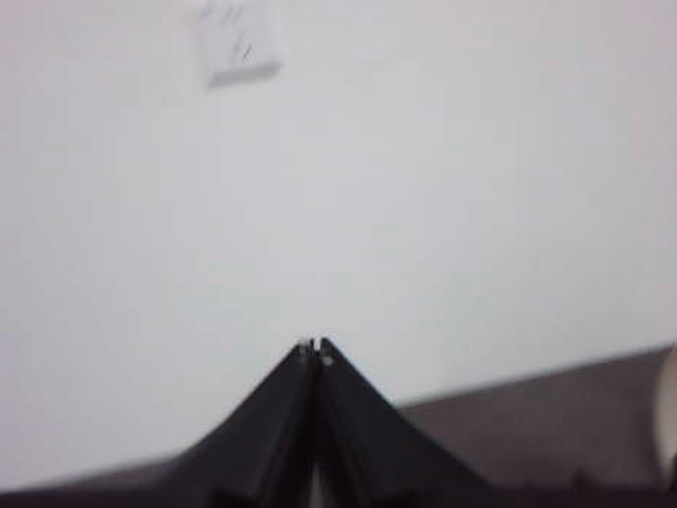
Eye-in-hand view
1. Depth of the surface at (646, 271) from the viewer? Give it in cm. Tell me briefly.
93.6 cm or so.
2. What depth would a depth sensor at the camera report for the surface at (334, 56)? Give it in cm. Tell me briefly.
78.8 cm from the camera.
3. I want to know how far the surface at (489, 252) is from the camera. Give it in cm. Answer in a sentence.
I'd estimate 88.3 cm.
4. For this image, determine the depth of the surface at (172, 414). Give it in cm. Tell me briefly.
Close to 85.3 cm.
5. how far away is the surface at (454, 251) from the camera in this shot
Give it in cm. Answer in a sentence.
I'd say 87.3 cm.
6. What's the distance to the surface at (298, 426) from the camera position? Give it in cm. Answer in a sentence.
It's roughly 10.4 cm from the lens.
